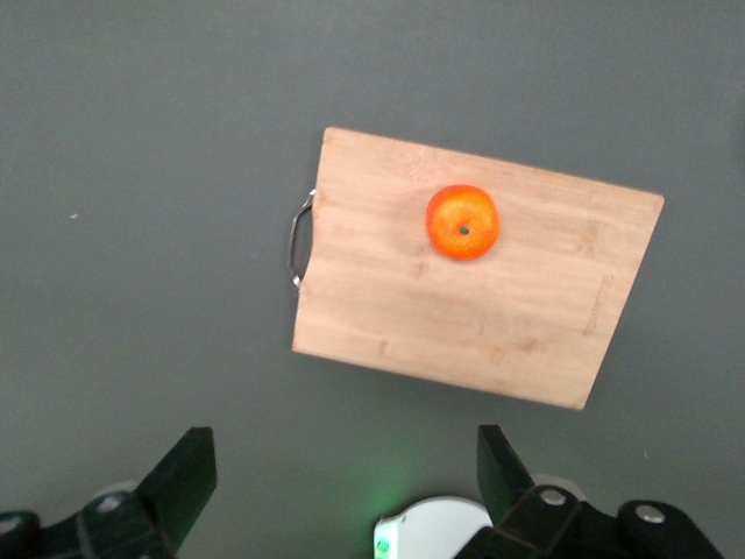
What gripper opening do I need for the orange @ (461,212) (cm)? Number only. 6.3
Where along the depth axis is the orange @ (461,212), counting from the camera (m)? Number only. 0.389
